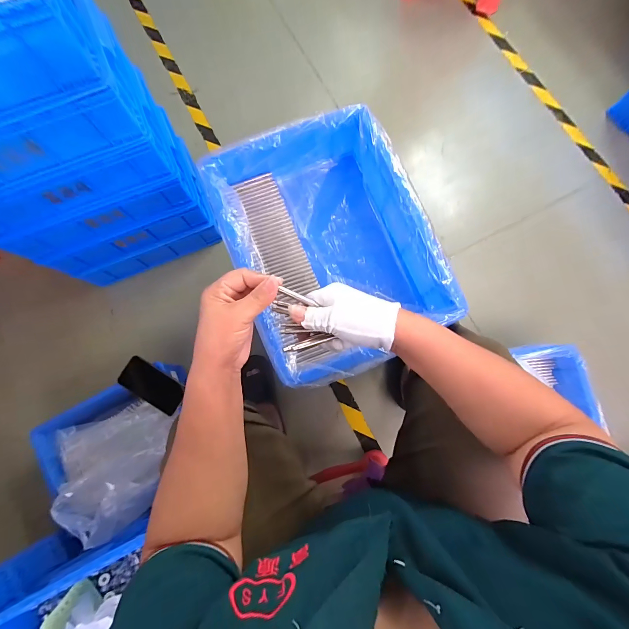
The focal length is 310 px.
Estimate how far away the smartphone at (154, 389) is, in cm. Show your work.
Opposite edges: (124, 367), (180, 404)
Real size across the view ≈ 16.0 cm
Size in the image = sqrt((180 - 124)^2 + (404 - 367)^2) = 67 px
Depth = focal length * real size / size in the image = 310 * 16.0 / 67 = 74.0 cm
